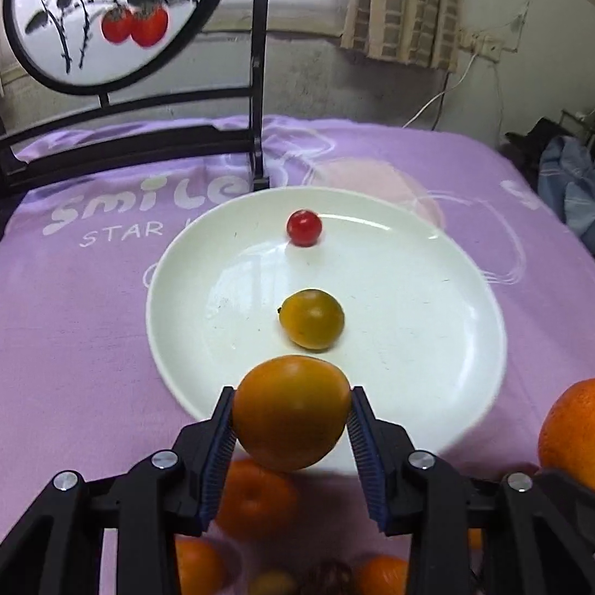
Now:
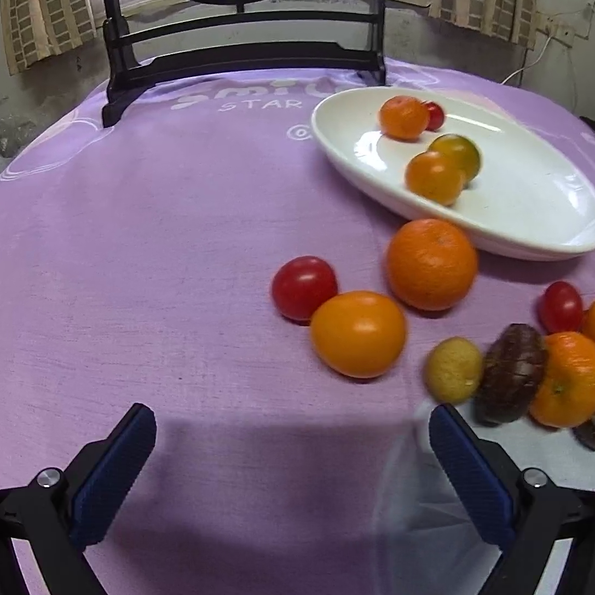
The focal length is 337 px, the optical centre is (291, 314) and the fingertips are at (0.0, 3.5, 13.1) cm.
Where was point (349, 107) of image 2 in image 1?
[207, 239]
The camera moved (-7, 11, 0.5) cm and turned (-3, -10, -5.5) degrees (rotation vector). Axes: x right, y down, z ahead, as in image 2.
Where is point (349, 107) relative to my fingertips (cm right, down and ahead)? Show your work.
Match in image 1: (207, 239)
Lens distortion: too large to triangulate
Estimated depth ≈ 26.1 cm
Right of the camera ≈ 5.3 cm
Down from the camera ≈ -18.8 cm
Offset = (right, down, depth) − fingertips = (5.3, -18.8, 26.1) − (0.0, 3.5, 13.1) = (5.3, -22.3, 13.0) cm
Is that point where the fingertips would close? no
